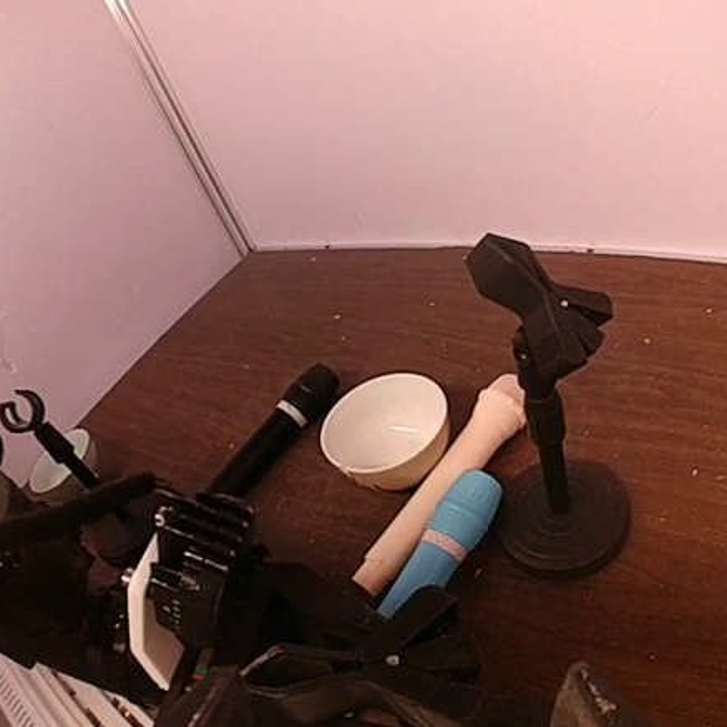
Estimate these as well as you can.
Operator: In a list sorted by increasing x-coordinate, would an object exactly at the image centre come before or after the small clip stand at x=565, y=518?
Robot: before
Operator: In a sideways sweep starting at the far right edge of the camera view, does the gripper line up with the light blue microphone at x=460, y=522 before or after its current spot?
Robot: before
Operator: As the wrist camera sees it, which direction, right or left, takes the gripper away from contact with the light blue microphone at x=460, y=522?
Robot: left
